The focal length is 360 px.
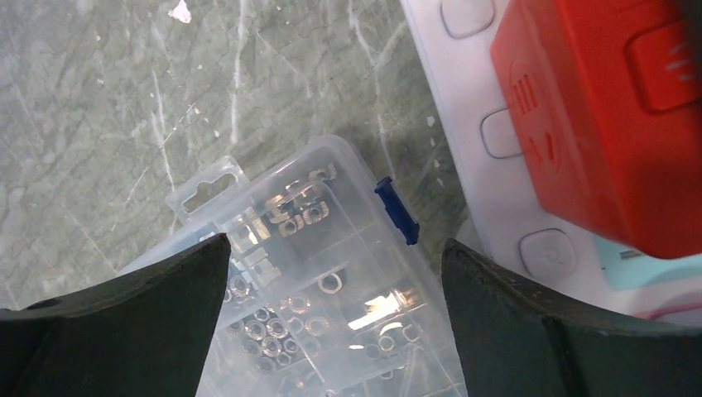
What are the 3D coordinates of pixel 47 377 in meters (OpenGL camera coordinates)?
(-0.052, -0.030, -0.060)

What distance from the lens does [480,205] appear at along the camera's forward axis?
12.0cm

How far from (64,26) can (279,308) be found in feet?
0.643

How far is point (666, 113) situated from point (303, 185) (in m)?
0.154

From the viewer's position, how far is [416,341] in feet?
0.648

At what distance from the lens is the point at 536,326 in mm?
72

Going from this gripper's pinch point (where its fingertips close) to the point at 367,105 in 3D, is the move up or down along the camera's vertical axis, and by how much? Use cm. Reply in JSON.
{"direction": "up", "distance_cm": 6.3}

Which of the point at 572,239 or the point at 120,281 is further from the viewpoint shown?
the point at 572,239

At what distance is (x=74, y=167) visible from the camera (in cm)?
21.4

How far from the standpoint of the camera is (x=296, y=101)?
0.585ft

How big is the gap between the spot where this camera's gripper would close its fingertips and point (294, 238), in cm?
5.3

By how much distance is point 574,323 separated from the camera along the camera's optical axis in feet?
0.207

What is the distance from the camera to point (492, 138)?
0.116m

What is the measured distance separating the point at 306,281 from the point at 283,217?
0.128 ft

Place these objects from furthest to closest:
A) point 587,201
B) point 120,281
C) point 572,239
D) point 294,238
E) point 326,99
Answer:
point 294,238
point 326,99
point 572,239
point 120,281
point 587,201

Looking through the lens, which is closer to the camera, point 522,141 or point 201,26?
point 522,141

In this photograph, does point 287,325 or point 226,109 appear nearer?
point 226,109

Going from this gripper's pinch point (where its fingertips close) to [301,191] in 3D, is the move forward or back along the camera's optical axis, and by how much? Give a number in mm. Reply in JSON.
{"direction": "forward", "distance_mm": 40}

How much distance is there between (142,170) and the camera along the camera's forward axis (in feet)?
0.674

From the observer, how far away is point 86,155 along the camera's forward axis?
0.211 metres

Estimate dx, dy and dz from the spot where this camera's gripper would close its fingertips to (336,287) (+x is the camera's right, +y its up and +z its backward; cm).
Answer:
(-0.1, -3.1, -5.0)

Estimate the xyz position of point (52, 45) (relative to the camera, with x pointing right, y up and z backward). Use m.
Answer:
(-0.166, 0.086, -0.197)

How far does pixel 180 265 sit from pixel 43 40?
18.8cm

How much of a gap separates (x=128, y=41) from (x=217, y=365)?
0.650 feet

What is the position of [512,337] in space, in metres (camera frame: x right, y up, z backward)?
(0.038, -0.032, -0.083)

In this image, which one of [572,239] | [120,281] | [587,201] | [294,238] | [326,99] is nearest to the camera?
[587,201]
